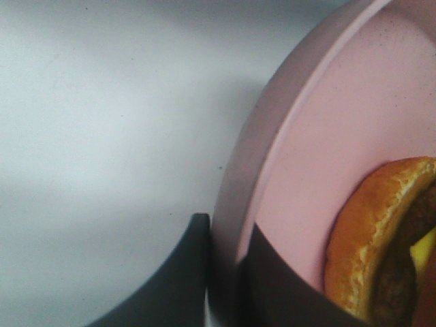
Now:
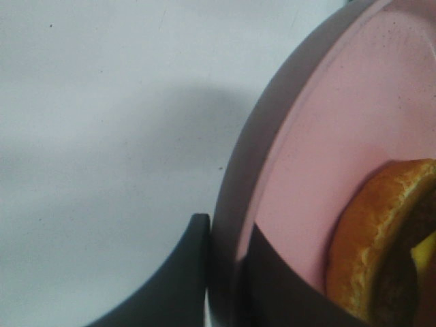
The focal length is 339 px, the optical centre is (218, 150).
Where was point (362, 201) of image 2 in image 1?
moved
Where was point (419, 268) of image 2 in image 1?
moved
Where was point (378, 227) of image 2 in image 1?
moved
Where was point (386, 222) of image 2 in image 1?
moved
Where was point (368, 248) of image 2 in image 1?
moved
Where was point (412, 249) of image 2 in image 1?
moved
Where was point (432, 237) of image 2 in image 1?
moved
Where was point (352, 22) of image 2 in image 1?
moved
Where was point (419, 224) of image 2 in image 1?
moved
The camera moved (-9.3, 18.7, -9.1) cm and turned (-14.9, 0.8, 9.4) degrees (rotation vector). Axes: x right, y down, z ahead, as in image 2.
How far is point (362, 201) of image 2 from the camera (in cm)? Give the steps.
Match in image 1: it moved, so can't triangulate
Depth by eye ~ 15.0 cm
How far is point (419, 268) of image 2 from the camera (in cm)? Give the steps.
Match in image 1: it moved, so can't triangulate
Depth by eye ~ 12.8 cm
